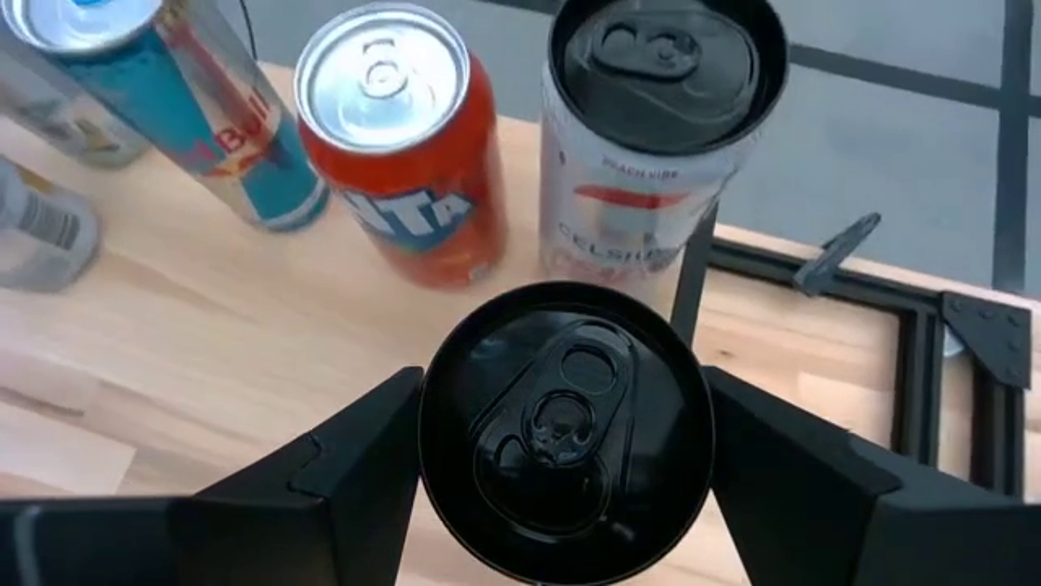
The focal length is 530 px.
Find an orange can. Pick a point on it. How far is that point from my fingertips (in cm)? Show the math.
Where the fingertips would meet: pixel (567, 385), depth ≈ 10.9 cm
Orange can: pixel (396, 103), depth ≈ 15.7 cm
Forward = object depth - fingertip depth = 15.7 - 10.9 = 4.8 cm
Right of the fingertips ≈ -4.6 cm
Down from the fingertips ≈ -7.6 cm
Distance = √(forward² + right² + down²) = √(4.8² + (-4.6)² + (-7.6)²) = 10.1 cm
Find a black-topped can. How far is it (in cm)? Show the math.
Position in the image: (667, 67)
Edges: (541, 144), (749, 149)
Size in pixels = √((749 - 541)² + (149 - 144)²) = 208 px
Real size ≈ 5.1 cm
Distance = focal length · real size / size in pixels = 530 · 5.1 / 208 = 13.0 cm
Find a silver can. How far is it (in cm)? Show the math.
Position in the image: (49, 220)
Edges: (49, 183), (49, 290)
Size in pixels = 290 - 183 = 107 px
Real size ≈ 5.4 cm
Distance = focal length · real size / size in pixels = 530 · 5.4 / 107 = 26.7 cm
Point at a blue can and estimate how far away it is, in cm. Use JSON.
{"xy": [153, 54], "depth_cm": 16.1}
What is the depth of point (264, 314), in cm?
26.8
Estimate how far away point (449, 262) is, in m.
0.227
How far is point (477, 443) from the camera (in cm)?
9.6
